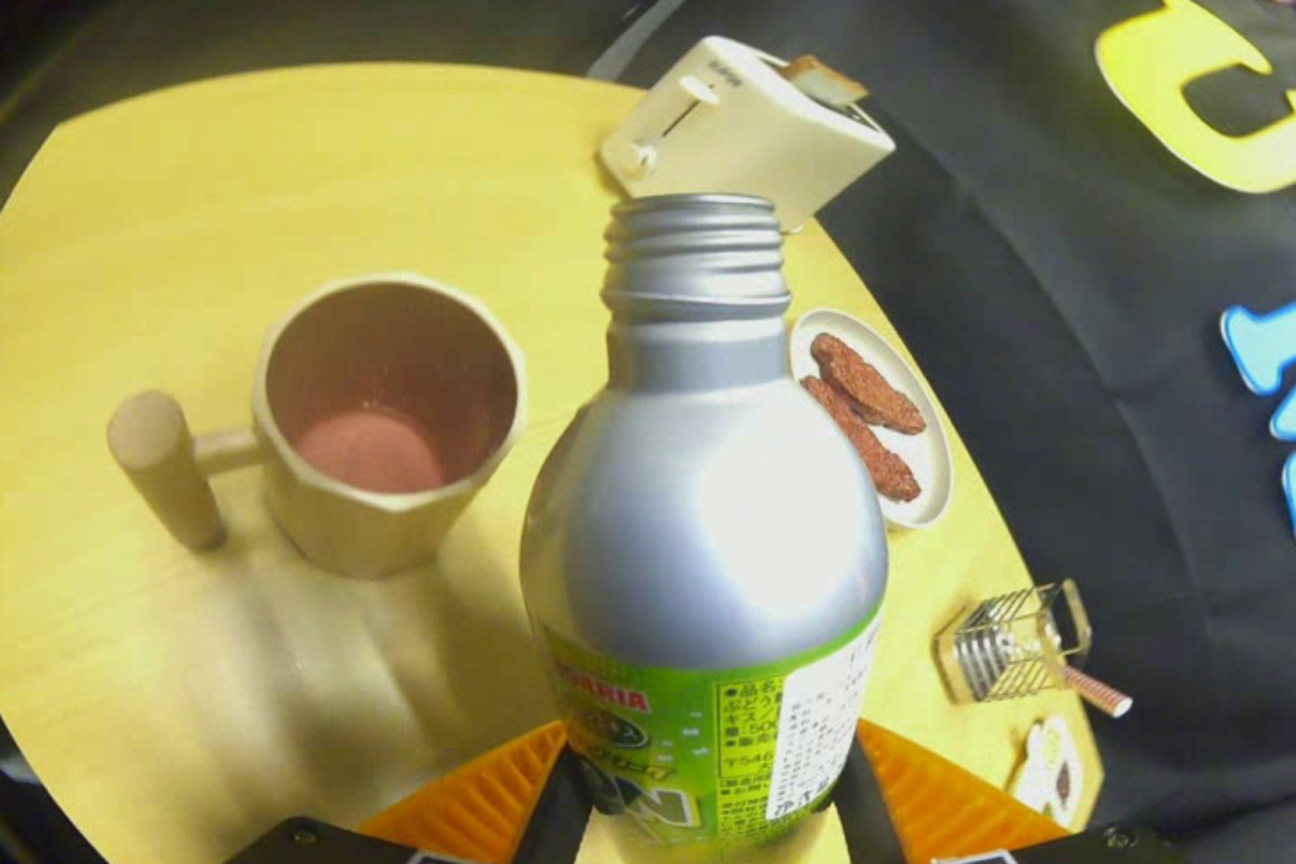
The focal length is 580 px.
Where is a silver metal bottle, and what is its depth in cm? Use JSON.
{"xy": [704, 555], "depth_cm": 7.5}
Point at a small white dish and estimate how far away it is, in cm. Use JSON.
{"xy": [925, 454], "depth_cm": 48.3}
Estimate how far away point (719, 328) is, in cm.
7.7
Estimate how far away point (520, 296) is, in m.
0.33
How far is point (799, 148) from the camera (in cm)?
36.6
